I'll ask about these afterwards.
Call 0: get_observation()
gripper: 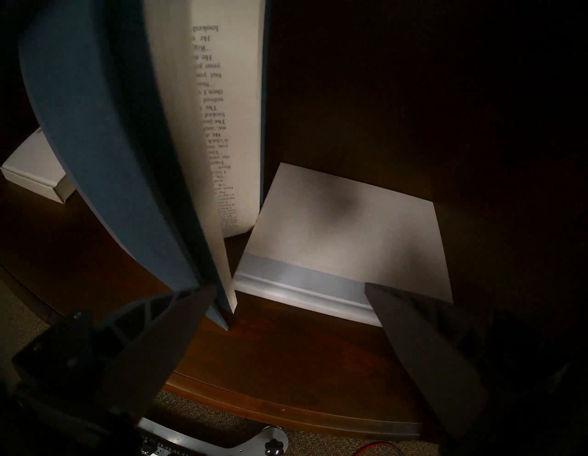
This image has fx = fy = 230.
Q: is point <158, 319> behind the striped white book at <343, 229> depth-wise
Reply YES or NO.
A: NO
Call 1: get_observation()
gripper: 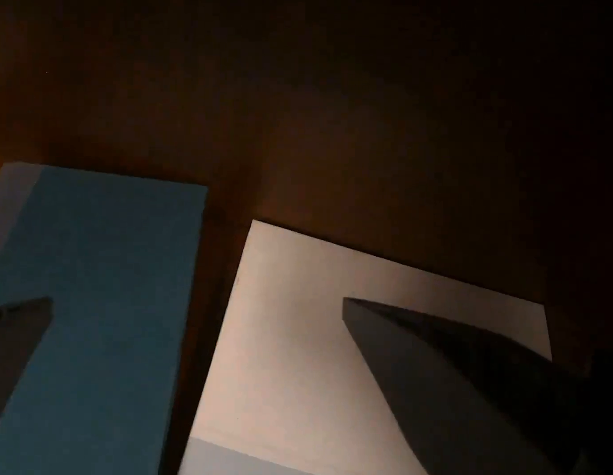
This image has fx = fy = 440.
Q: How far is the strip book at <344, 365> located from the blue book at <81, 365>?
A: 15.7cm
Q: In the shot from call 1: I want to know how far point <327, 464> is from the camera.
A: 24.5cm
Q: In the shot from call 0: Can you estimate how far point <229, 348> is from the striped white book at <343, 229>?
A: 17.6cm
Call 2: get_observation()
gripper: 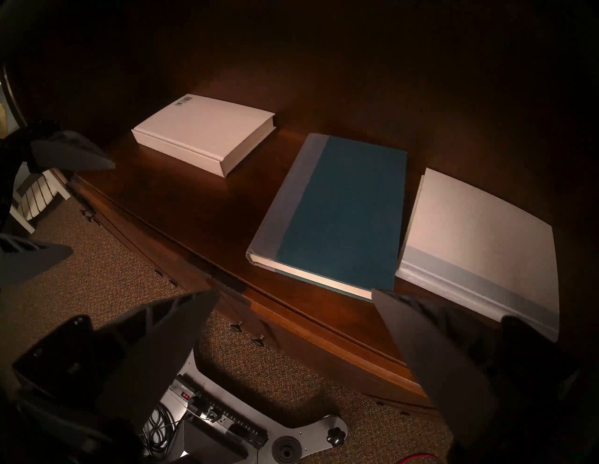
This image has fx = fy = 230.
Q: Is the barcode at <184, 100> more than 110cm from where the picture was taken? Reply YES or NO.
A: NO
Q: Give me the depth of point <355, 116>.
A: 34.2cm
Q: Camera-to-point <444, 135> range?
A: 29.4cm
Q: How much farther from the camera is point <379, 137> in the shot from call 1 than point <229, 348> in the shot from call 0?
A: 6.5cm
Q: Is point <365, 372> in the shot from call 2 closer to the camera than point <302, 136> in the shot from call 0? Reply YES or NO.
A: YES
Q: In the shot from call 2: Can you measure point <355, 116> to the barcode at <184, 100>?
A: 36.6cm
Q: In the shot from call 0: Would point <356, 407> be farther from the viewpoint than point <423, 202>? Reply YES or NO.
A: NO
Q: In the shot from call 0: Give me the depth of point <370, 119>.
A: 25.2cm
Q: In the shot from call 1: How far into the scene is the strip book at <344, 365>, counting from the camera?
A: 28.2cm
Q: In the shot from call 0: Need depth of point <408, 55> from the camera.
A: 18.9cm
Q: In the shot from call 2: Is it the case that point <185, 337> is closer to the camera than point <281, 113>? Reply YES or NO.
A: YES
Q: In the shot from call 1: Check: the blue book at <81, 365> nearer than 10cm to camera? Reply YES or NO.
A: NO
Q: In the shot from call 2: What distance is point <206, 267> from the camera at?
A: 28.4cm
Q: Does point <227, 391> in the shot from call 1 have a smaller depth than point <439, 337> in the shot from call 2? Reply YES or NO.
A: NO
